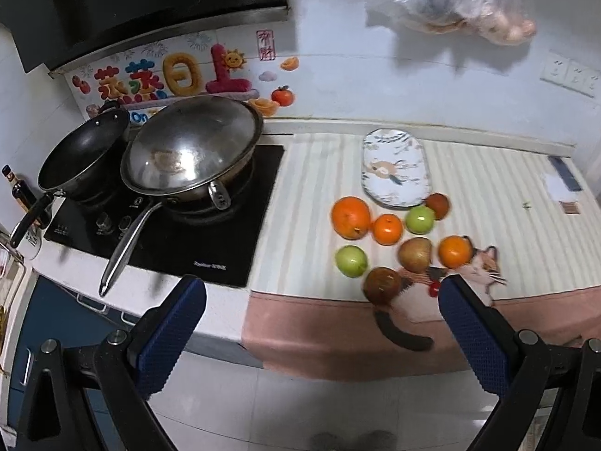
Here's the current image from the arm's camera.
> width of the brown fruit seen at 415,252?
6.1 cm
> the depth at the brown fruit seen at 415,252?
47.0 cm
